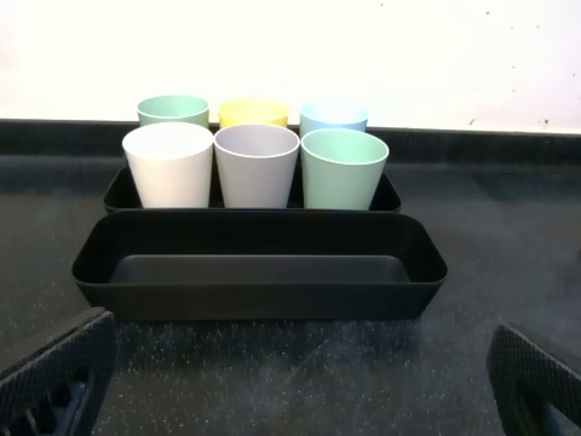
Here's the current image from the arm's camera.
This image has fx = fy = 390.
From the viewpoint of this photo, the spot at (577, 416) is 0.069m away.
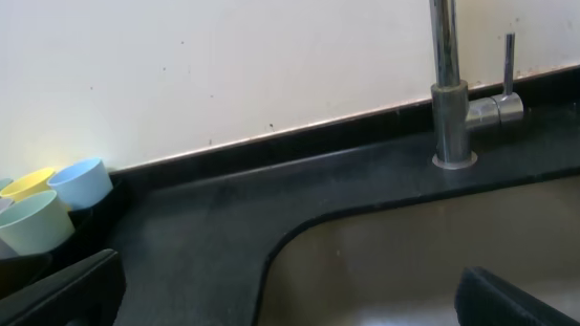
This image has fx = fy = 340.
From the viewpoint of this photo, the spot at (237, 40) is 0.454m away.
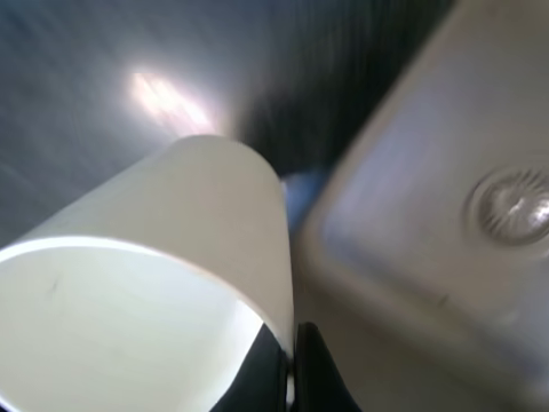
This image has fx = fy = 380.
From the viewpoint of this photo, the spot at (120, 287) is 0.115m away.
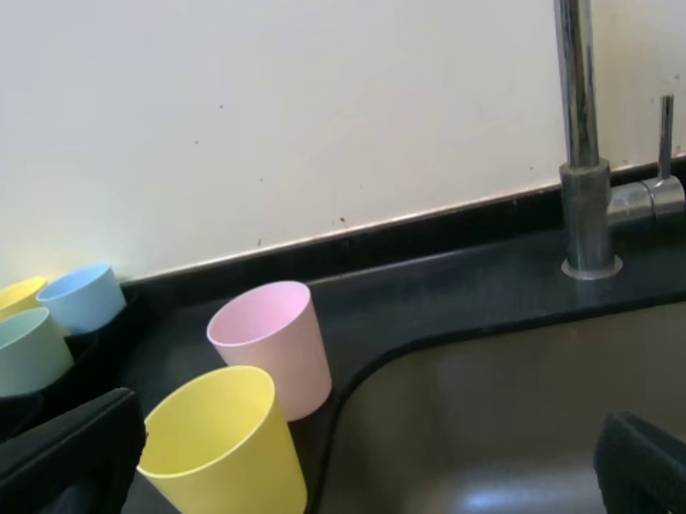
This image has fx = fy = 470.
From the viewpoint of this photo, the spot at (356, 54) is 0.437m away.
